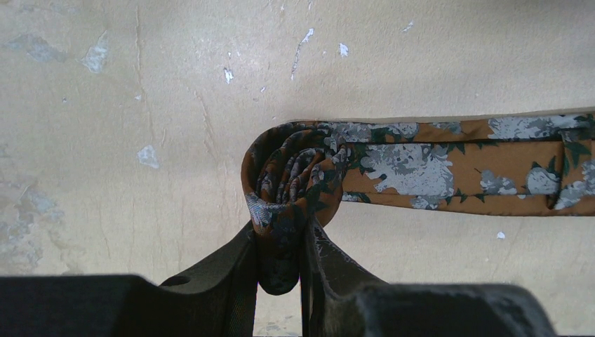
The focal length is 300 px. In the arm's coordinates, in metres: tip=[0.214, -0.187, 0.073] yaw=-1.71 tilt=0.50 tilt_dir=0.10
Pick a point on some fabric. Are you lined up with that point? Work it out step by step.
Fabric: at (502, 165)
Spot straight below the gripper: (286, 222)
Offset right in the image ≈ 0.121 m
Offset up in the image ≈ 0.017 m
Image right, in the arm's axes = (cos(yaw), sin(yaw)) = (cos(-1.71), sin(-1.71)) = (-0.139, -0.990)
Image up, in the arm's axes = (-sin(yaw), cos(yaw)) = (0.990, -0.139)
Move = offset right × image right + offset up × image up = 0.121 × (-0.139, -0.990) + 0.017 × (0.990, -0.139) = (0.000, -0.122) m
Target = tip + move = (0.214, -0.187) + (0.000, -0.122) = (0.214, -0.309) m
Length of the move = √(0.000² + (-0.122)²) = 0.122 m
Lined up (within 0.02 m)? 0.122 ≥ 0.02, so no
